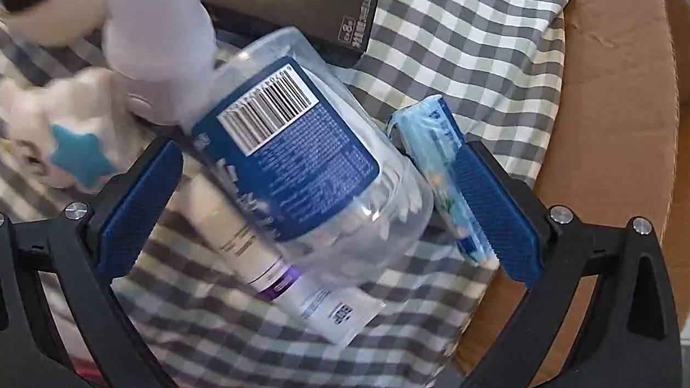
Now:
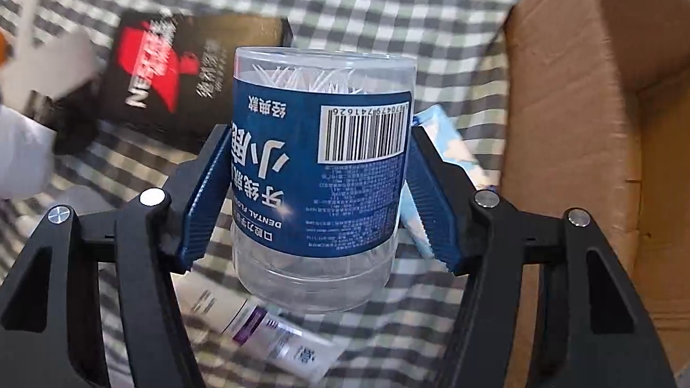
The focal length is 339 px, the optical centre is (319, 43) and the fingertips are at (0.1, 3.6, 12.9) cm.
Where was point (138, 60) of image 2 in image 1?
out of view
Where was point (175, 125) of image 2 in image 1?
[240, 10]
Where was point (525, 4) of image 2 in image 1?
out of view
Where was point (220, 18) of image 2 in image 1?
out of view
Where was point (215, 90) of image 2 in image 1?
out of view
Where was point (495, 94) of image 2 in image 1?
[554, 62]
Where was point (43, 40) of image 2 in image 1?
out of view
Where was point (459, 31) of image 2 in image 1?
out of view
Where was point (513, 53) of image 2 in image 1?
[571, 32]
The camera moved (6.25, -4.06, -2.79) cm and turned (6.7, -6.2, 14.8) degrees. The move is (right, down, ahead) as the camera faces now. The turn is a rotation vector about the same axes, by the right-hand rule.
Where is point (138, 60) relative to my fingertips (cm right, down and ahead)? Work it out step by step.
Same point in image 1: out of view, so can't triangulate
Depth ≈ 19.7 cm
Right of the camera ≈ -11.7 cm
Down from the camera ≈ 1.1 cm
From the fingertips = (right, down, depth) − fingertips = (-11.7, 1.1, 19.7) − (0.1, 3.6, 12.9) = (-11.8, -2.5, 6.8) cm
If I closed now, would that point be between the fingertips? no
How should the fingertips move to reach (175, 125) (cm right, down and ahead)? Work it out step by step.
Same point in image 1: (240, 10)
Lens distortion: too large to triangulate
Depth ≈ 18.0 cm
Right of the camera ≈ -8.4 cm
Down from the camera ≈ 4.8 cm
From the fingertips = (right, down, depth) − fingertips = (-8.4, 4.8, 18.0) − (0.1, 3.6, 12.9) = (-8.5, 1.2, 5.1) cm
If I closed now, would that point be between the fingertips? no
